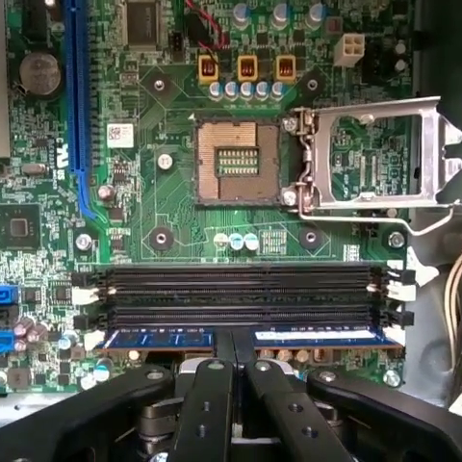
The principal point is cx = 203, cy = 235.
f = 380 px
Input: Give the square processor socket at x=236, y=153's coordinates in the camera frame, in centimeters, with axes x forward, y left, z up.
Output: (18.6, -1.6, 4.0)
